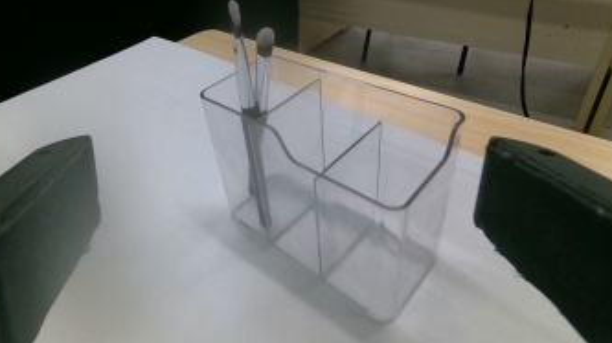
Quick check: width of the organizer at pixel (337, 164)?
roughly 131 mm
